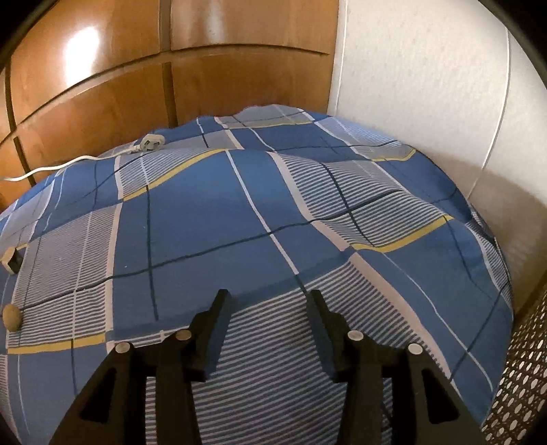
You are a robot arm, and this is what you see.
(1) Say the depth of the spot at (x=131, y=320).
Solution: 0.106 m
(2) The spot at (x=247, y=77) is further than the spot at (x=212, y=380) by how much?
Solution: 0.257 m
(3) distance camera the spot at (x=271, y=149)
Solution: 0.272 m
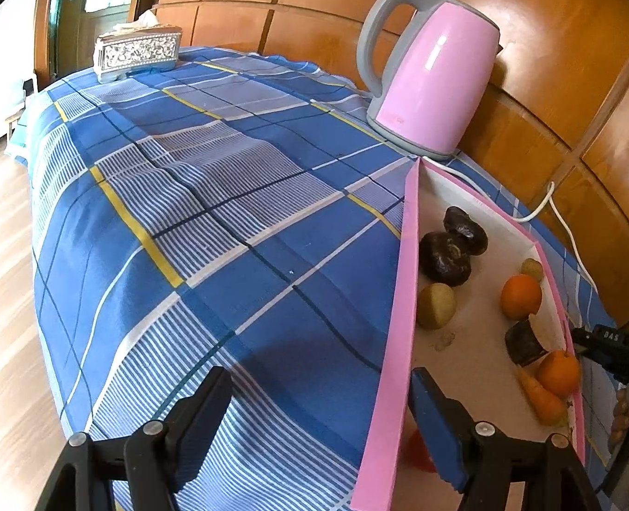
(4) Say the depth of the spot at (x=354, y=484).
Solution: 0.098 m
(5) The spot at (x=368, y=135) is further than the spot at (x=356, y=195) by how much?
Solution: 0.114 m
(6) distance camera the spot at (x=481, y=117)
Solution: 0.425 m
